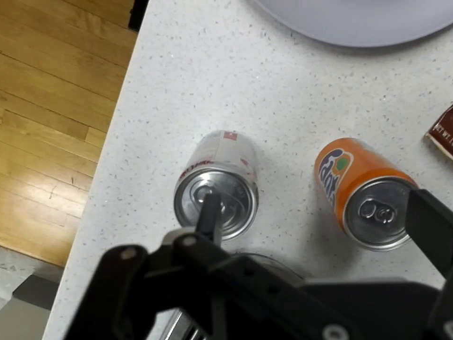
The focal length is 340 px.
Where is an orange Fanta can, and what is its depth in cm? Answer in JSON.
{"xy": [360, 167], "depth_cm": 23.6}
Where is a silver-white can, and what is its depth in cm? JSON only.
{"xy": [222, 151], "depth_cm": 24.2}
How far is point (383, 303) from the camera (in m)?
0.086
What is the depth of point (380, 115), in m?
0.309
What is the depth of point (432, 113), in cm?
30.8
